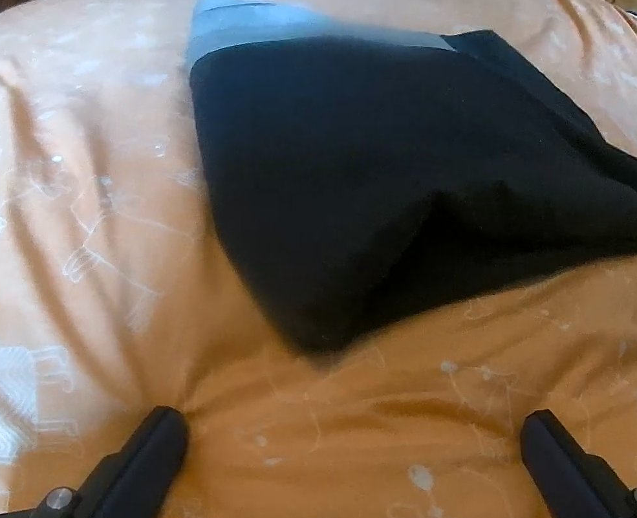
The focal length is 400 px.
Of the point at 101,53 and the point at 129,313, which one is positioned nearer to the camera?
the point at 129,313

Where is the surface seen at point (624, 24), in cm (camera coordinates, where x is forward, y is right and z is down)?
(53.5, 59.7, -51.0)

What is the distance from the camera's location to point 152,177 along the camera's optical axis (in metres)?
0.169

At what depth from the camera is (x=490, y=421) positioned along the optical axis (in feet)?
0.353

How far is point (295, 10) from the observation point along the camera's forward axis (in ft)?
1.227

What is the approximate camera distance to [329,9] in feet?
1.479

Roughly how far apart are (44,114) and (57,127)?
0.038 metres

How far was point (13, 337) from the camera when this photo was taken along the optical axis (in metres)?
0.106

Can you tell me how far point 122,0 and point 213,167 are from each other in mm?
537

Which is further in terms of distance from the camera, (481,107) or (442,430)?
(481,107)

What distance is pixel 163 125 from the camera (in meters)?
0.211

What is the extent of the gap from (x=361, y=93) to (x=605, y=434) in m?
0.194

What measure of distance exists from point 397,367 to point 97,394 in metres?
0.094

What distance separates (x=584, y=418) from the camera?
0.355ft

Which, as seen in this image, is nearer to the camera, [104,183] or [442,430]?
[442,430]

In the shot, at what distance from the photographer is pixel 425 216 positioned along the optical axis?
0.112 meters

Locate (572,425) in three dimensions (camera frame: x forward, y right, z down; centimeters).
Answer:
(10.6, 8.5, 5.4)

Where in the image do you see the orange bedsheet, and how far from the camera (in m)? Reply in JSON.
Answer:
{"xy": [34, 161], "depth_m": 0.164}

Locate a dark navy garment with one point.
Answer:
(396,173)
